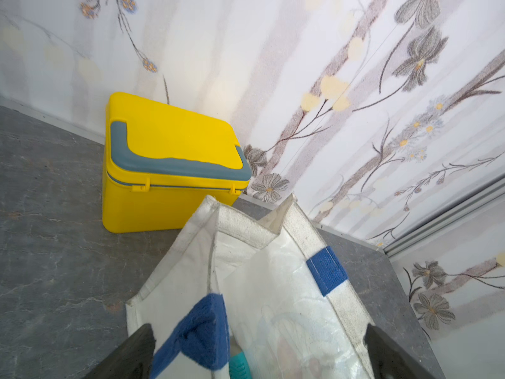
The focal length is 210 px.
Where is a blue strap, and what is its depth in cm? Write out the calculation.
Location: (325, 267)
Opposite edges: (314, 278), (339, 262)
Apparent size = √((339 − 314)² + (278 − 262)²) = 30 px
Actual size ≈ 3.3 cm
Depth = focal length × actual size ÷ apparent size = 210 × 3.3 ÷ 30 = 23.1 cm
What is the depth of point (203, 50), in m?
0.375
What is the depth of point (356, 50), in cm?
40.0
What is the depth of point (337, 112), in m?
0.483
